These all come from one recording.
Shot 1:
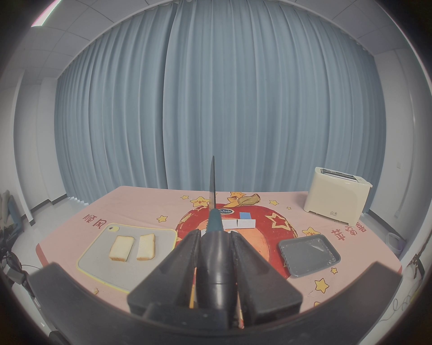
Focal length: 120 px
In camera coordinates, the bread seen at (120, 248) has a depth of 21.2 centimeters.
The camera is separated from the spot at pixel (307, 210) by 36.8 centimeters.
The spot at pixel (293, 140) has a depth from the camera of 88.8 centimeters.
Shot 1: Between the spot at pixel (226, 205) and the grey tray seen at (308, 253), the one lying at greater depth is the spot at pixel (226, 205).
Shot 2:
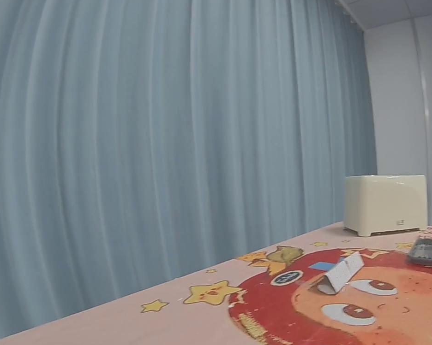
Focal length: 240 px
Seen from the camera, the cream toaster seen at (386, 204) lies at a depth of 50.4 centimeters.
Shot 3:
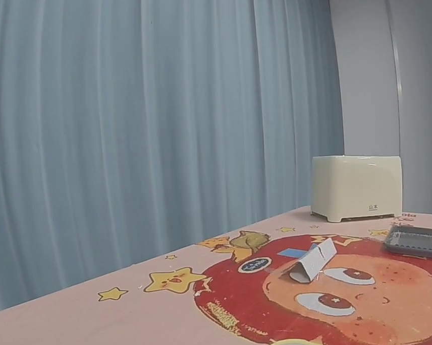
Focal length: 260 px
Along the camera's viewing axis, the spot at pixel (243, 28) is 144.6 centimeters out.
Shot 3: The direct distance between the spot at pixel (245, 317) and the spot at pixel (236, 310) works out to 1.7 centimeters.
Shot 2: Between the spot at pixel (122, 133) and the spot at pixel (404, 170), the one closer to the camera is the spot at pixel (122, 133).
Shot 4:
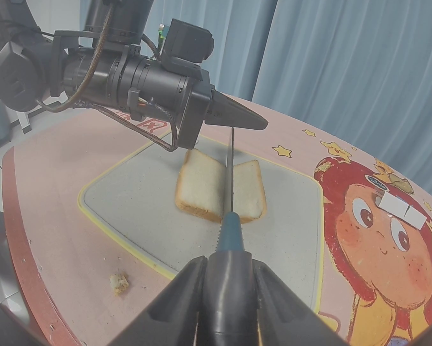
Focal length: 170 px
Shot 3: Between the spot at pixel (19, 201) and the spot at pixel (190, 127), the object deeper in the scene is the spot at pixel (190, 127).
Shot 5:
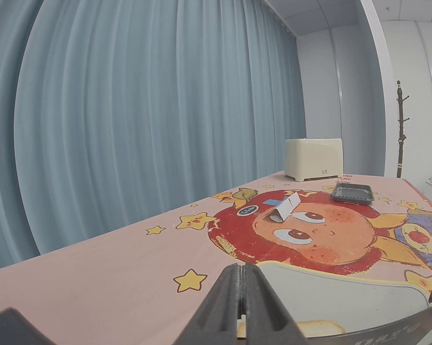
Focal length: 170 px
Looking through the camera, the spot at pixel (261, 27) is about 151.2 centimeters away.
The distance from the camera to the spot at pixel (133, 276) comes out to 17.5 centimeters.
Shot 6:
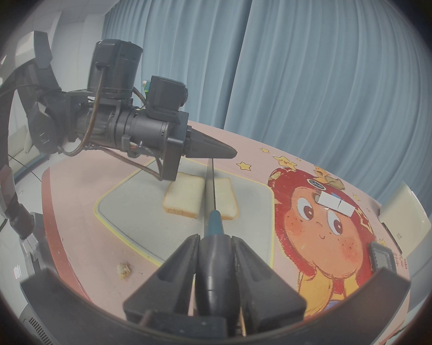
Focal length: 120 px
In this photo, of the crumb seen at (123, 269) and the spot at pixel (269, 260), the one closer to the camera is the crumb seen at (123, 269).
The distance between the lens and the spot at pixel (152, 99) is 10.2 centimeters.
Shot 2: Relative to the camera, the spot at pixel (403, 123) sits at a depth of 207.6 centimeters.
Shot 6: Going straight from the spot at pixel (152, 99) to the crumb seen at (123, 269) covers 18.0 centimeters.
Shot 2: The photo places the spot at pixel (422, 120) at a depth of 190.7 centimeters.
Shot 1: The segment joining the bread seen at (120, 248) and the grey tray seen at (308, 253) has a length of 46.8 centimeters.
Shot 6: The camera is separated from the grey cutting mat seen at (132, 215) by 14.0 centimeters.
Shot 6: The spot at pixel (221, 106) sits 90.4 centimeters from the camera.
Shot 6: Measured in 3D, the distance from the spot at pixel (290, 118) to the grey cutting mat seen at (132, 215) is 97.3 centimeters.
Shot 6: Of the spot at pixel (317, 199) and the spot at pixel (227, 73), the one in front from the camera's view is the spot at pixel (317, 199).
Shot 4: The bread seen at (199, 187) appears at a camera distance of 16.5 centimeters.
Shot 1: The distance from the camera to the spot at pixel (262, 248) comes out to 25.1 centimeters.
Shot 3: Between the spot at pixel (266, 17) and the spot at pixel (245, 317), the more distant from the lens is the spot at pixel (266, 17).
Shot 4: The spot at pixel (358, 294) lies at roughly 10.1 centimeters from the camera.
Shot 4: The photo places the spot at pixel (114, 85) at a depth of 11.7 centimeters.
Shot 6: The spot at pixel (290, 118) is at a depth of 73.1 centimeters.
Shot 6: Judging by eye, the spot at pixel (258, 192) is 21.9 centimeters from the camera.
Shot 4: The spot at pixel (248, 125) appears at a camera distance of 17.6 centimeters.
